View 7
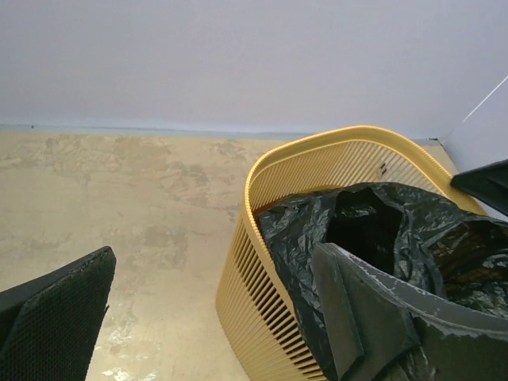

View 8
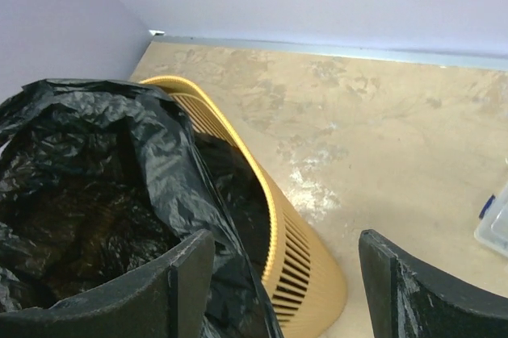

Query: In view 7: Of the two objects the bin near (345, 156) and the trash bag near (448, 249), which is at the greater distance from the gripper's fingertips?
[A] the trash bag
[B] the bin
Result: B
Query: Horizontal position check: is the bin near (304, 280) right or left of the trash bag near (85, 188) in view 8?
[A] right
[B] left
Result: A
